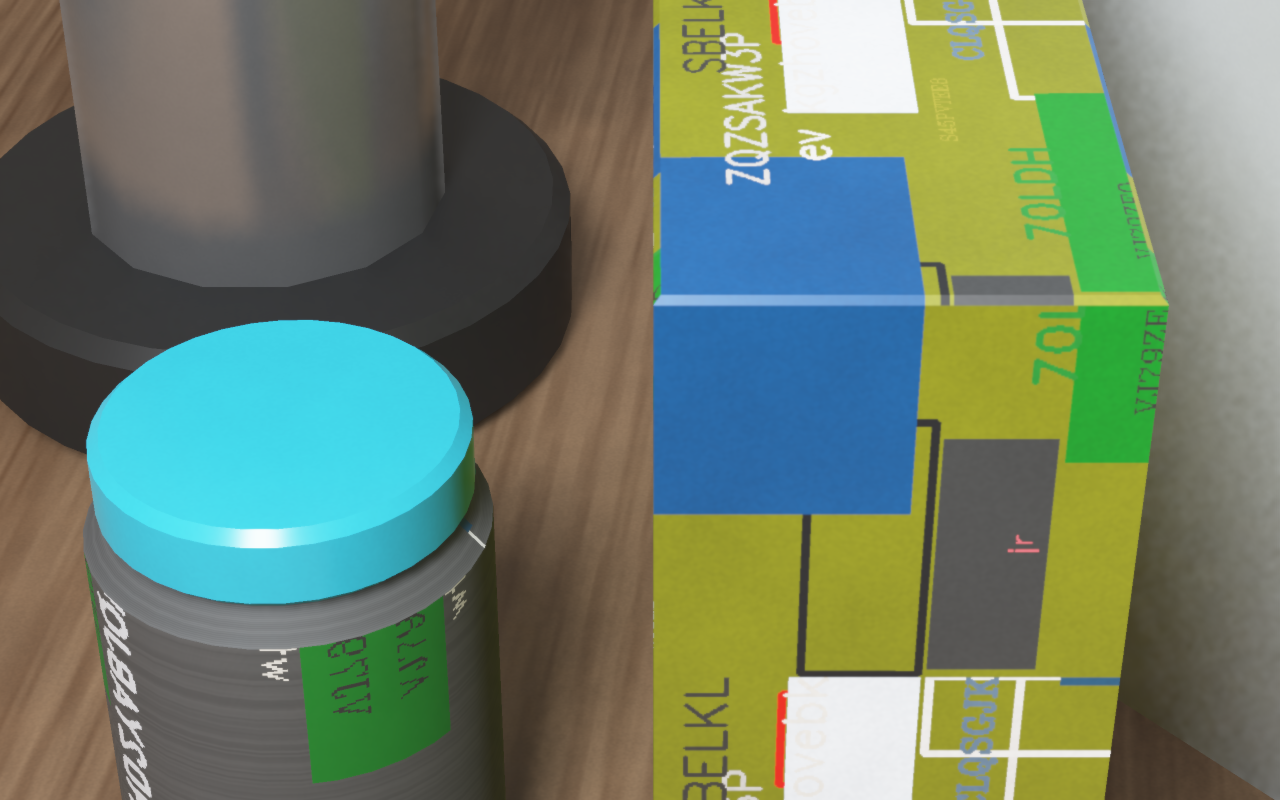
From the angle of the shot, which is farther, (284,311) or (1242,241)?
(284,311)

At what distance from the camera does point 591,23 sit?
786 mm

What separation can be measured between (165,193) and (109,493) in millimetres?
182

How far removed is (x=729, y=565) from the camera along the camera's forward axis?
30.8 centimetres

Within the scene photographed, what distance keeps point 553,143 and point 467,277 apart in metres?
0.128

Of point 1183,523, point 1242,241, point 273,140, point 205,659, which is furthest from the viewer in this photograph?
point 273,140

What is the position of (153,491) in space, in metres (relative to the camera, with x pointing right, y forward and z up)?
(-0.076, 0.423, -0.014)

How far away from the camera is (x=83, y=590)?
57.4 centimetres

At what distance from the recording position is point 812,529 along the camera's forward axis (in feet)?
1.002

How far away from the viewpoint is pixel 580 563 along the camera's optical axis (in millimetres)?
581

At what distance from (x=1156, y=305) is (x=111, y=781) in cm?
29.7

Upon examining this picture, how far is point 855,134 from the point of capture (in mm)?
316

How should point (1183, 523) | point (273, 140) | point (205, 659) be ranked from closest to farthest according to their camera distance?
1. point (205, 659)
2. point (1183, 523)
3. point (273, 140)

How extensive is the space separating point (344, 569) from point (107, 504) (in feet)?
0.130

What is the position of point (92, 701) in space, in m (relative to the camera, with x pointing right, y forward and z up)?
(-0.110, 0.545, -0.061)

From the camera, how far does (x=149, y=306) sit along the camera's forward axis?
0.599 m

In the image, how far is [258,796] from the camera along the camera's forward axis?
1.445 feet

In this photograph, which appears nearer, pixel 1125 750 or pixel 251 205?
pixel 1125 750

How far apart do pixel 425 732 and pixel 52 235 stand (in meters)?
0.226

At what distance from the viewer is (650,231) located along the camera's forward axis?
692mm

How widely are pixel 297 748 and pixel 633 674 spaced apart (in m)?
0.128

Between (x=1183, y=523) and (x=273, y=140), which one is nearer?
(x=1183, y=523)

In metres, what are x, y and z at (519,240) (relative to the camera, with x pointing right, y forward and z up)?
(-0.028, 0.622, 0.037)
